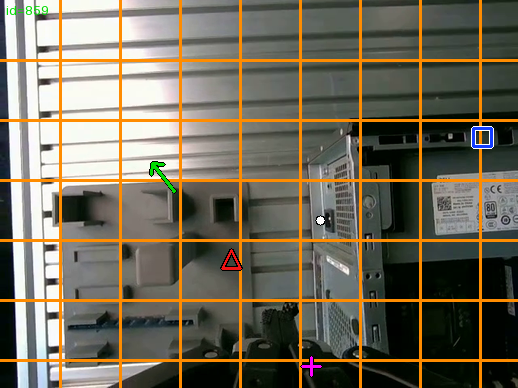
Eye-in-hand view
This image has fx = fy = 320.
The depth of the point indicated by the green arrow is 0.38 meters.
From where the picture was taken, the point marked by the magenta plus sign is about 0.10 meters away.
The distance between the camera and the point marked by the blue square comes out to 0.22 meters.
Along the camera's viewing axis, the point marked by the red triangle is 0.37 meters out.
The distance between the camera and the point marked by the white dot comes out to 0.37 meters.
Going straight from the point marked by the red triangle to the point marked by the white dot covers 0.11 meters.
